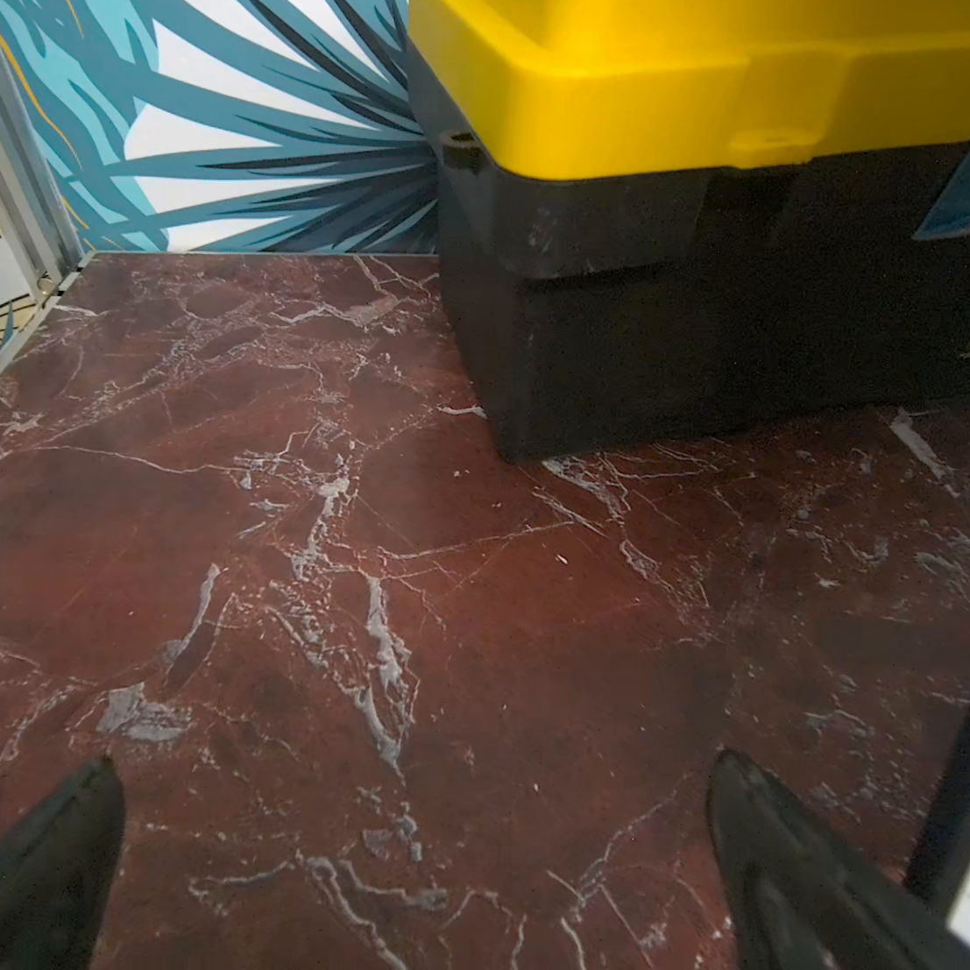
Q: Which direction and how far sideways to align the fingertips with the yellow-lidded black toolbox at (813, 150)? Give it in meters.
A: 0.116 right
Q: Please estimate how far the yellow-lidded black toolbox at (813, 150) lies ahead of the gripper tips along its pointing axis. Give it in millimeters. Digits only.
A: 125
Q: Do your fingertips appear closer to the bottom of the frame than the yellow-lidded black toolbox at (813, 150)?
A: yes
